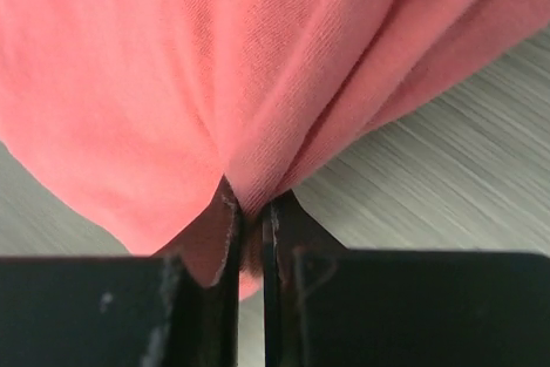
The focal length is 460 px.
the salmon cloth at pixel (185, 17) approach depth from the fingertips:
0.050 metres
